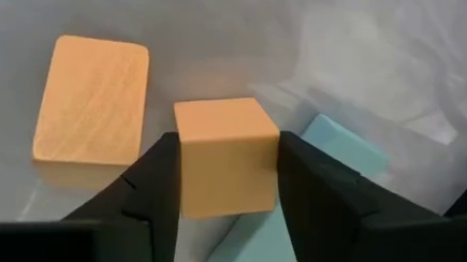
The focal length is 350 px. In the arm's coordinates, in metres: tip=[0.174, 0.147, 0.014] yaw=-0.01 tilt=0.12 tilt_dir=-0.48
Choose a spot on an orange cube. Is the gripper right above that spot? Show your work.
Orange cube: pixel (227, 157)
Spot straight below the gripper: (237, 152)
Gap right in the picture ≈ -0.004 m
Gap up in the picture ≈ 0.005 m
Picture right, in the arm's axes = (cos(yaw), sin(yaw)) = (cos(-0.01), sin(-0.01)) = (1.000, -0.010)
Picture up, in the arm's axes = (-sin(yaw), cos(yaw)) = (0.010, 1.000)
Move = gap right * picture right + gap up * picture up = -0.004 * (1.000, -0.010) + 0.005 * (0.010, 1.000) = (-0.004, 0.005) m
New position = tip + move = (0.174, 0.147) + (-0.004, 0.005) = (0.170, 0.152) m
Length of the move = sqrt((-0.004)^2 + 0.005^2) = 0.006 m
Lined up (within 0.02 m)? 0.006 < 0.02, so yes
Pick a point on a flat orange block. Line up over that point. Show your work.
Flat orange block: pixel (91, 100)
Spot straight below the gripper: (237, 152)
Gap right in the picture ≈ -0.042 m
Gap up in the picture ≈ 0.018 m
Picture right, in the arm's axes = (cos(yaw), sin(yaw)) = (cos(-0.01), sin(-0.01)) = (1.000, -0.010)
Picture up, in the arm's axes = (-sin(yaw), cos(yaw)) = (0.010, 1.000)
Move = gap right * picture right + gap up * picture up = -0.042 * (1.000, -0.010) + 0.018 * (0.010, 1.000) = (-0.042, 0.018) m
New position = tip + move = (0.174, 0.147) + (-0.042, 0.018) = (0.132, 0.165) m
Length of the move = sqrt((-0.042)^2 + 0.018^2) = 0.046 m
Lined up to begin with (within 0.02 m)? 0.046 >= 0.02, so no
